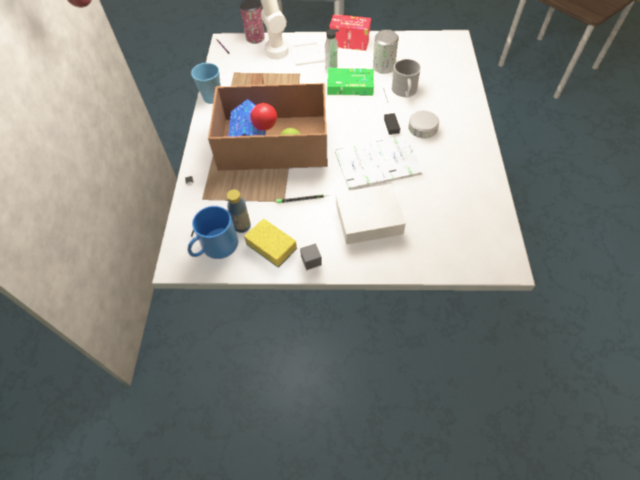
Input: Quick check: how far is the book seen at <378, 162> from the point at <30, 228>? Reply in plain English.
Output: About 0.92 m apart.
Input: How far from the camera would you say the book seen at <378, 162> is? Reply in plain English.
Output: Somewhere near 1.25 m.
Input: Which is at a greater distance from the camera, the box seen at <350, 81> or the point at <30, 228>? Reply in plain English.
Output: I think the box seen at <350, 81>.
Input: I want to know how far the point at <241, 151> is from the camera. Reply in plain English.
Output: Roughly 1.21 m.
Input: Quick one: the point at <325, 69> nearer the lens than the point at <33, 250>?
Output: nope
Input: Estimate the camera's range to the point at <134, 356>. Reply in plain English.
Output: Around 1.81 m.
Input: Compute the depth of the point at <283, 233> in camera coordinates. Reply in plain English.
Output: Somewhere near 1.11 m.
